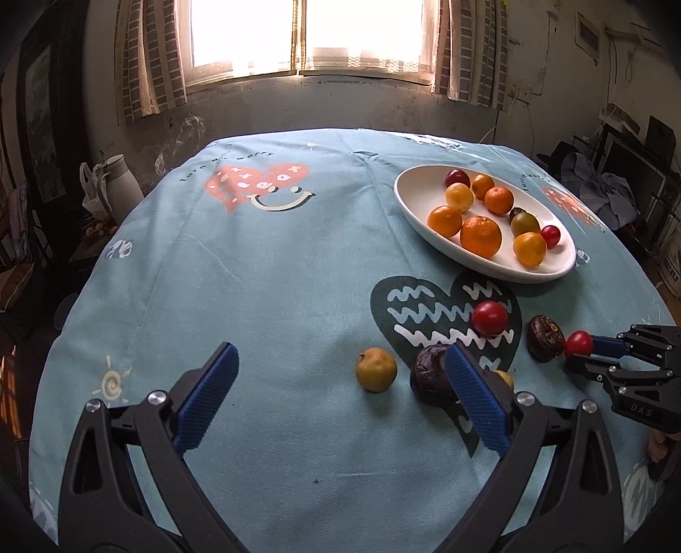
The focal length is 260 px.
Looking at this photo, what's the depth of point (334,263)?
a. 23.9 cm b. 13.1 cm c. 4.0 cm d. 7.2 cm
a

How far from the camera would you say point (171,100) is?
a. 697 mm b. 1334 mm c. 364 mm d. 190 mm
a

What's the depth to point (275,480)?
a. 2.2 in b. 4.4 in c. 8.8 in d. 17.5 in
b

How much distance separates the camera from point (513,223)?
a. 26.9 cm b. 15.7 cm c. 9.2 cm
a

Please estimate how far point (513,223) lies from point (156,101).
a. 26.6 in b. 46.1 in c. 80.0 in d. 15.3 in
b

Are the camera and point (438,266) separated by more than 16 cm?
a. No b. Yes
b

